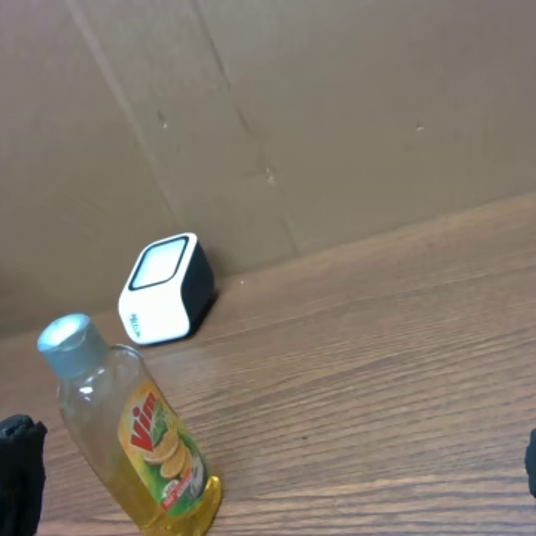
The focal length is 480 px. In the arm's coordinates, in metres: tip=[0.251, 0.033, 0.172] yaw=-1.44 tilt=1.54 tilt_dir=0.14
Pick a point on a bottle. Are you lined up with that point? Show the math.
Bottle: pixel (134, 441)
Where the gripper would land if lowered vertically: below the image
Offset right in the image ~ -0.142 m
Offset up in the image ~ 0.136 m
Image right, in the arm's axes = (cos(yaw), sin(yaw)) = (cos(-1.44), sin(-1.44)) = (0.130, -0.991)
Image up, in the arm's axes = (-sin(yaw), cos(yaw)) = (0.991, 0.130)
Move = offset right * image right + offset up * image up = -0.142 * (0.130, -0.991) + 0.136 * (0.991, 0.130) = (0.116, 0.158) m
Target = tip + move = (0.251, 0.033) + (0.116, 0.158) = (0.367, 0.191) m
Distance to move = sqrt(0.116**2 + 0.158**2) = 0.196 m
Lined up (within 0.02 m)? 0.196 >= 0.02, so no
